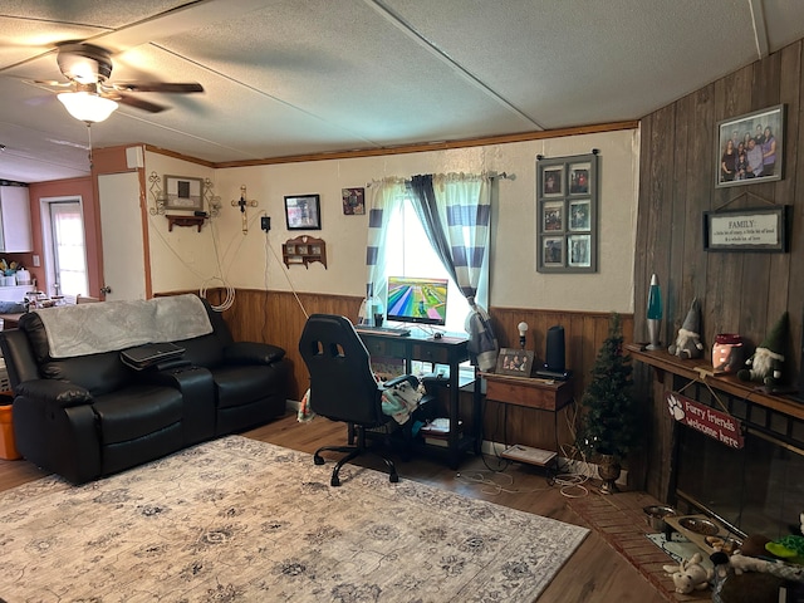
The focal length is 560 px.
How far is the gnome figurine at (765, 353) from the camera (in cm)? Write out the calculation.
Edge pixels: (788, 314), (739, 377)
Actual size ~ 32.0 cm
Apparent size = sqrt((788 - 739)**2 + (377 - 314)**2) = 80 px
Depth = focal length * actual size / apparent size = 560 * 32.0 / 80 = 224.0 cm
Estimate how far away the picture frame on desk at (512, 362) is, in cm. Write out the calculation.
Edge pixels: (496, 362), (533, 362)
Actual size ~ 24.1 cm
Apparent size = 533 - 496 = 37 px
Depth = focal length * actual size / apparent size = 560 * 24.1 / 37 = 364.8 cm
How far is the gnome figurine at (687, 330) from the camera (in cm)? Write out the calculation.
Edge pixels: (699, 300), (670, 354)
Actual size ~ 30.2 cm
Apparent size = sqrt((699 - 670)**2 + (354 - 300)**2) = 61 px
Depth = focal length * actual size / apparent size = 560 * 30.2 / 61 = 277.2 cm
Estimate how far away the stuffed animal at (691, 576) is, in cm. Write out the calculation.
Edge pixels: (672, 583), (711, 567)
Actual size ~ 17.7 cm
Apparent size = sqrt((711 - 672)**2 + (583 - 567)**2) = 42 px
Depth = focal length * actual size / apparent size = 560 * 17.7 / 42 = 236.0 cm
